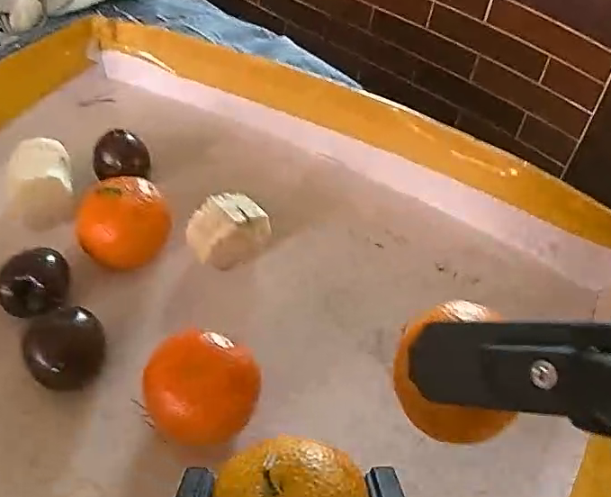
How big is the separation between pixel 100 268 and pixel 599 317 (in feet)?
0.69

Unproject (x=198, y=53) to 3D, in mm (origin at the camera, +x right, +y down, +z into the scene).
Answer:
(-55, -104, 275)

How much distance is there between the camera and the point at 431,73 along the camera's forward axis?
2.881ft

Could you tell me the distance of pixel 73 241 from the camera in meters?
0.22

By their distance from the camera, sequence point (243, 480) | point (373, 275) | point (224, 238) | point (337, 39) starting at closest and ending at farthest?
1. point (243, 480)
2. point (224, 238)
3. point (373, 275)
4. point (337, 39)

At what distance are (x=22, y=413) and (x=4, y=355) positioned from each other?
0.03 m

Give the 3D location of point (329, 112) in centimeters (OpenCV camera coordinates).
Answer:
(1.2, -6.5, 25.8)

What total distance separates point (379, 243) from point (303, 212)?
36 millimetres

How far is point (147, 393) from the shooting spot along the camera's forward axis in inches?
6.13

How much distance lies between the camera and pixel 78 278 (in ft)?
0.68

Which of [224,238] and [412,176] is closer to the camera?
[224,238]

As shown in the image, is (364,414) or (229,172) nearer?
(364,414)

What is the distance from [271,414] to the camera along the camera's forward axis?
177mm

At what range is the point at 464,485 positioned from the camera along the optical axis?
0.17 meters

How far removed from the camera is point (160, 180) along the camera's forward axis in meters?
0.25

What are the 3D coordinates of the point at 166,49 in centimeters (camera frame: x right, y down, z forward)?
(-7.4, -11.1, 28.4)

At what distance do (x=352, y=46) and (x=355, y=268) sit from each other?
0.82 meters

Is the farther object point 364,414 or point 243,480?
point 364,414

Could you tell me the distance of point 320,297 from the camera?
0.21 meters

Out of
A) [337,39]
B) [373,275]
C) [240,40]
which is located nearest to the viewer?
[373,275]

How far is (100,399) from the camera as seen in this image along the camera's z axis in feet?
0.57

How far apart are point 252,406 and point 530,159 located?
805 mm
